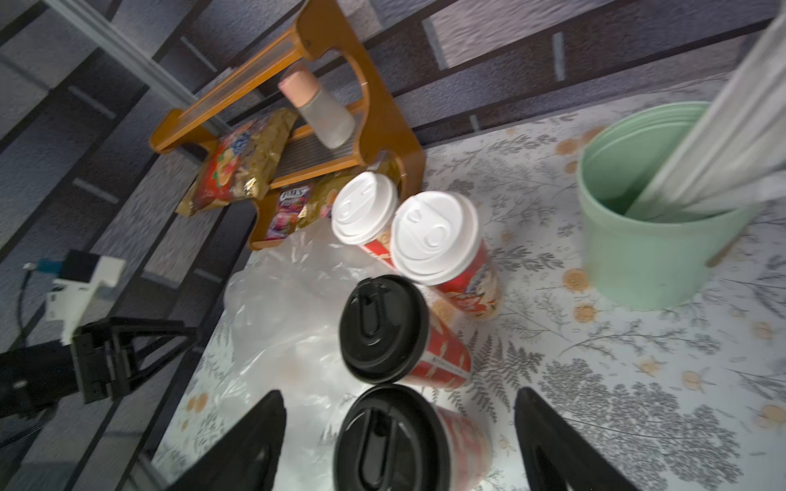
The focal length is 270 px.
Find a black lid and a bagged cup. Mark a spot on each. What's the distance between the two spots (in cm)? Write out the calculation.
Black lid: at (391, 454), depth ≈ 6.7 cm
Bagged cup: at (367, 200), depth ≈ 31.6 cm
Gap across the image ≈ 10.3 cm
Depth gap = 31.6 - 6.7 = 24.9 cm
Distance = √(gap across the image² + depth gap²) = √(10.3² + 24.9²) = 26.9 cm
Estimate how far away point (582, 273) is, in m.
0.33
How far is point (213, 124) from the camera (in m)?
0.68
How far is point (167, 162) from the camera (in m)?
0.68
